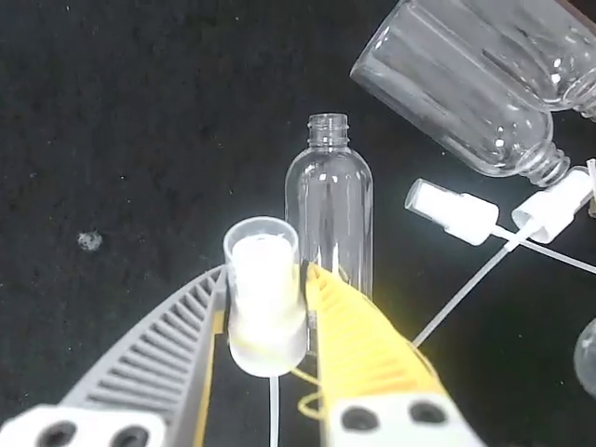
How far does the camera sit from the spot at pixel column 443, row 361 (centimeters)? 24.2 cm
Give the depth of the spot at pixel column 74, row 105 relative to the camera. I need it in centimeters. 22.2 cm
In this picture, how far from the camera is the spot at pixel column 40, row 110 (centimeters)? 22.2 cm
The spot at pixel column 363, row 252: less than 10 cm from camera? no
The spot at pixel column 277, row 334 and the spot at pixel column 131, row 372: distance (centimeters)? 4.7 cm
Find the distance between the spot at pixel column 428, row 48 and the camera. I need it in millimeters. 198 mm
